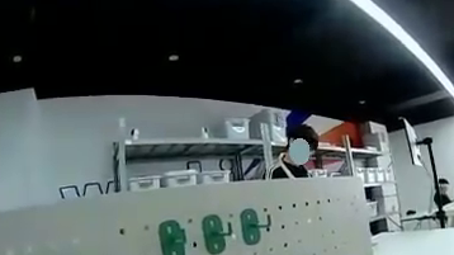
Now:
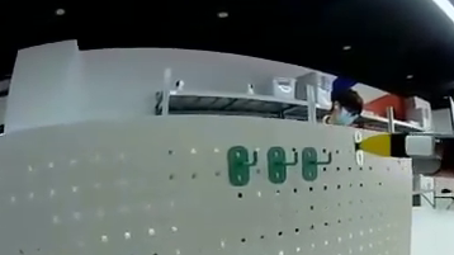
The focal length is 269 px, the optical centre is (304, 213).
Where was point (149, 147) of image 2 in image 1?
[78, 233]
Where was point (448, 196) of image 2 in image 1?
[413, 217]
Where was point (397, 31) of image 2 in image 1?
[346, 58]
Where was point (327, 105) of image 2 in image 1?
[283, 142]
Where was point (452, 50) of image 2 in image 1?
[402, 70]
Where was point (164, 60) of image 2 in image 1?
[118, 107]
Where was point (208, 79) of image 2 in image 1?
[163, 125]
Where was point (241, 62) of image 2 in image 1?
[194, 105]
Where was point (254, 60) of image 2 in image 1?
[207, 102]
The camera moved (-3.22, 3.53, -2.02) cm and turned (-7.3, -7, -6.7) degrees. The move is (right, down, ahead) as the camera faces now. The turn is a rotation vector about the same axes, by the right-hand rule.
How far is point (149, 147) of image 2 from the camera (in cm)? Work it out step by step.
Match in image 1: (78, 233)
Lens distortion: too large to triangulate
Depth ≈ 23.0 cm
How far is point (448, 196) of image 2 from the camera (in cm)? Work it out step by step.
Match in image 1: (413, 217)
Lens distortion: too large to triangulate
Depth ≈ 207.7 cm
